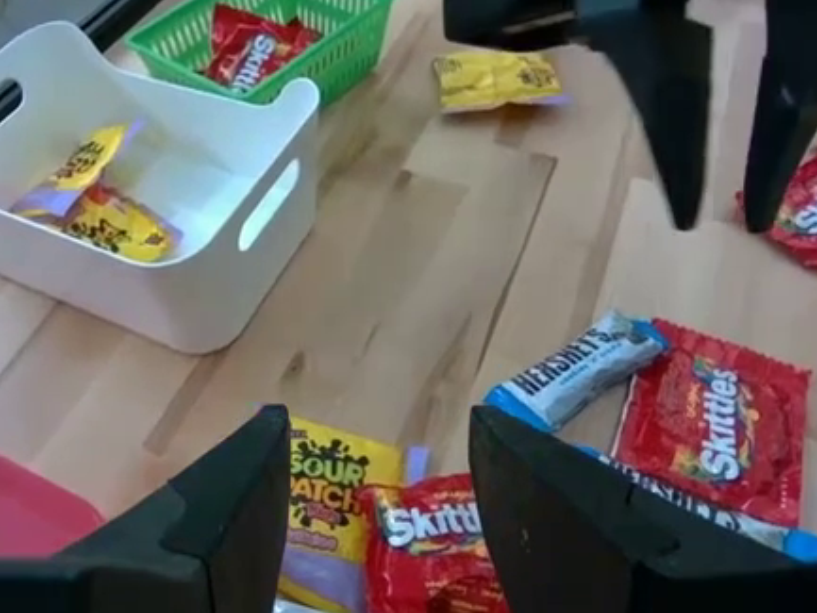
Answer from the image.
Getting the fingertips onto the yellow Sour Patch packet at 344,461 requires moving 0.3 cm left, 8.9 cm down and 13.0 cm forward.
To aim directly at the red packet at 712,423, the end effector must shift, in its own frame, down.
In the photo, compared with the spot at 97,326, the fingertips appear lower.
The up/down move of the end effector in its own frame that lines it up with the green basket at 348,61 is 8.2 cm up.
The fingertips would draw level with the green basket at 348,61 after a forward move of 34.8 cm.
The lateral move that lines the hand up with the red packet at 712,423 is 15.8 cm right.
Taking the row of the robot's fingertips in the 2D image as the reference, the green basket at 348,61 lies above it.
